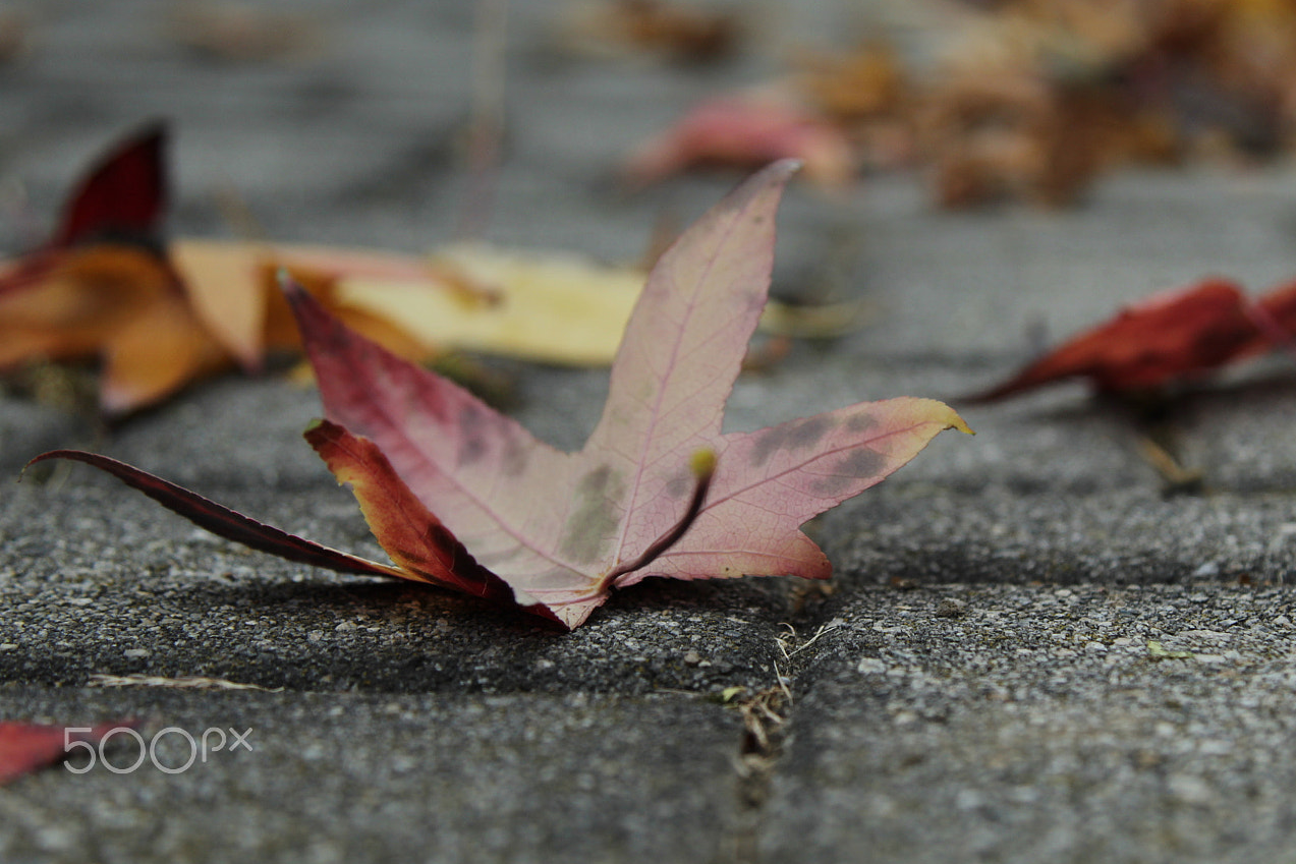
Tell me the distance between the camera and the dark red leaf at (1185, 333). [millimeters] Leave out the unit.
346

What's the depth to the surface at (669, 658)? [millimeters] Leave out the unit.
274

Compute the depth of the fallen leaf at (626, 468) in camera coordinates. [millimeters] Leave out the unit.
275

